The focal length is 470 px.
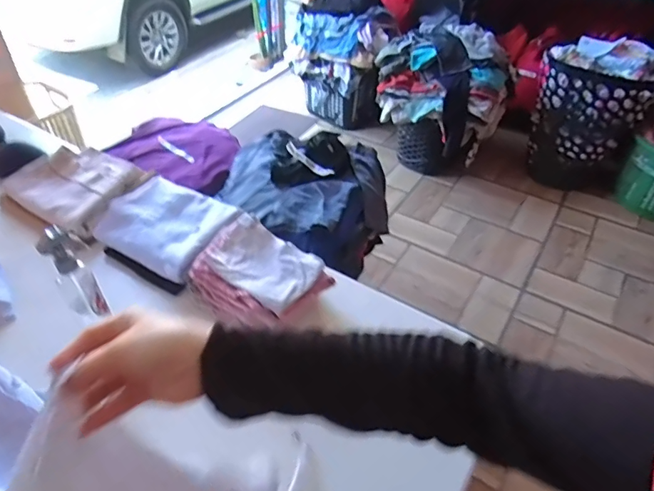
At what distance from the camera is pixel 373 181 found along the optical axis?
1.230 metres

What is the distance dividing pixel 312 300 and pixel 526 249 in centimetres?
148.8

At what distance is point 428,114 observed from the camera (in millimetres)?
1995

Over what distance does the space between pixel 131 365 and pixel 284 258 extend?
0.459m

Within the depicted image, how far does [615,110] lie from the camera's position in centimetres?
194.9

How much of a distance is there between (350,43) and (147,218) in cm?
167.9

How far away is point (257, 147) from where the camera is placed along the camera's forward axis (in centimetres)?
132.3

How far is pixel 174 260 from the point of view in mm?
762

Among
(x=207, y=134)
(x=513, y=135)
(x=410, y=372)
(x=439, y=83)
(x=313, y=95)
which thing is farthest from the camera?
(x=313, y=95)

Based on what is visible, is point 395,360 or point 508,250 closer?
point 395,360

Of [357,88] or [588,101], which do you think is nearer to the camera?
[588,101]

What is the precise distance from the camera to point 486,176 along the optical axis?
235.6 cm

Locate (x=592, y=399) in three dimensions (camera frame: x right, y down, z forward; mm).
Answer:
(156, 91, 286)

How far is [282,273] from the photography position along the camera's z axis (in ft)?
2.432

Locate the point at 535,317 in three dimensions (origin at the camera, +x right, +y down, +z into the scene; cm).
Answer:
(73.1, 25.6, 169.3)

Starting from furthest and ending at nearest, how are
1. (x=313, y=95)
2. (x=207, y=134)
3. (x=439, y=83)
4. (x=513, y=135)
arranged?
(x=313, y=95), (x=513, y=135), (x=439, y=83), (x=207, y=134)

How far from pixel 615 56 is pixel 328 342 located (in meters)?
2.197

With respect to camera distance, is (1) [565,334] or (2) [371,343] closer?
(2) [371,343]

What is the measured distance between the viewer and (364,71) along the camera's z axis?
7.591 ft

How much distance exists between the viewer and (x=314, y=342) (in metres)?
0.322

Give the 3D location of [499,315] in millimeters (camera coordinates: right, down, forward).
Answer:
(600, 246, 1671)

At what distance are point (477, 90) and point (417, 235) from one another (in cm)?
63.5

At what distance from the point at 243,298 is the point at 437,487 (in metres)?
0.353
